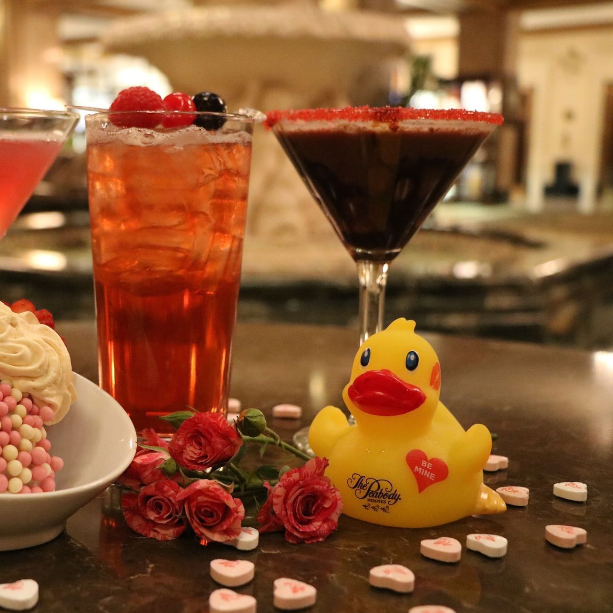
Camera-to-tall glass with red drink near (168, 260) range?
0.631 m
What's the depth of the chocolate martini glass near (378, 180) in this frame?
0.670 m
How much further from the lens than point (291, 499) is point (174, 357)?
0.119 m
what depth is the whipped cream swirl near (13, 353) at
0.516 m
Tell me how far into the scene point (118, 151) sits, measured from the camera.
0.626 m
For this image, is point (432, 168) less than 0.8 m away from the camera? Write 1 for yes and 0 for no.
1
